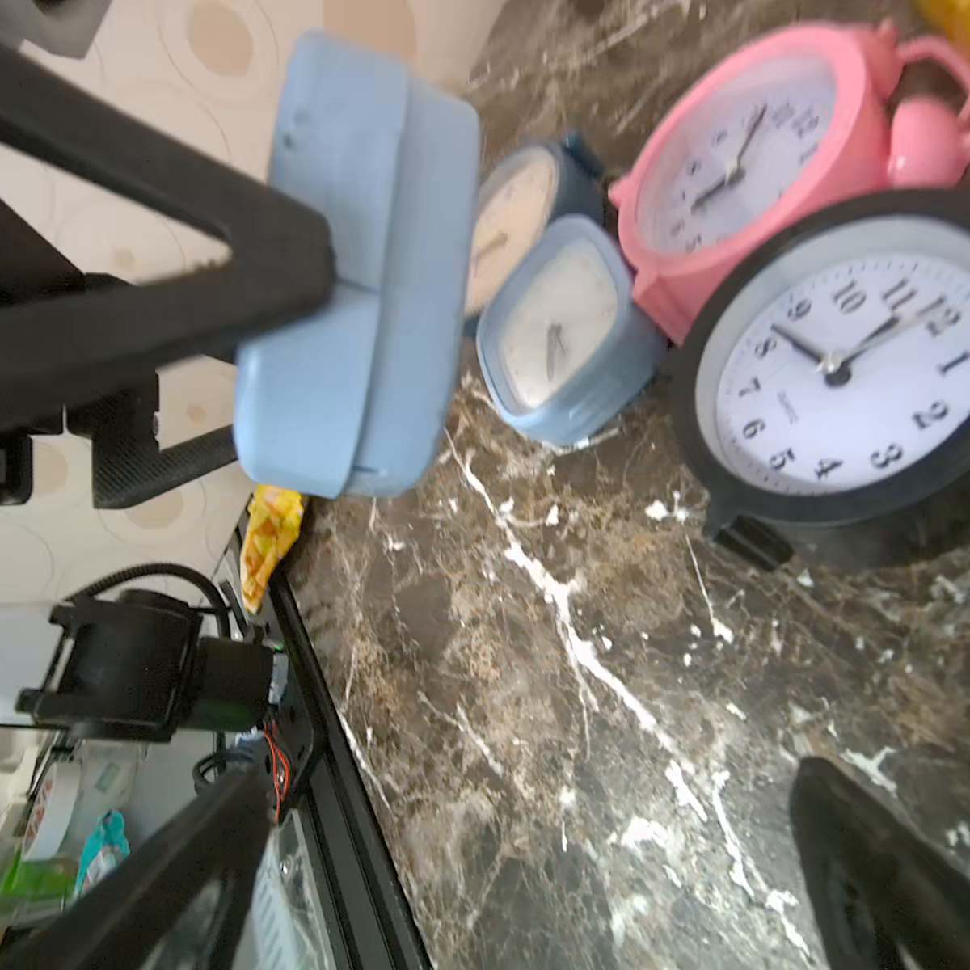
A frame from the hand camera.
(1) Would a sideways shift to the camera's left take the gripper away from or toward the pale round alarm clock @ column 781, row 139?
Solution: away from
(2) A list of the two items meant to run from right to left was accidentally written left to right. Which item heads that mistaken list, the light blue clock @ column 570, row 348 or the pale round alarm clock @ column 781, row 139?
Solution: the light blue clock
